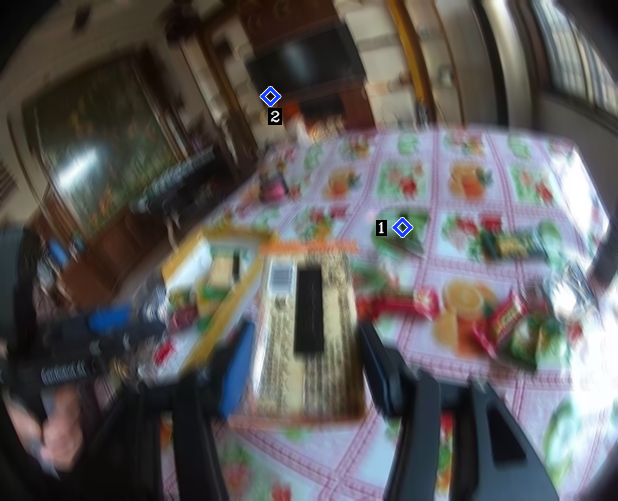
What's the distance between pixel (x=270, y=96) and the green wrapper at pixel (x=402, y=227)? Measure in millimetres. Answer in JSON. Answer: {"result_mm": 2727}
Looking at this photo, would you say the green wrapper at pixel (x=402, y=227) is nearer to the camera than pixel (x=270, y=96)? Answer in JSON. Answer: {"result": true}
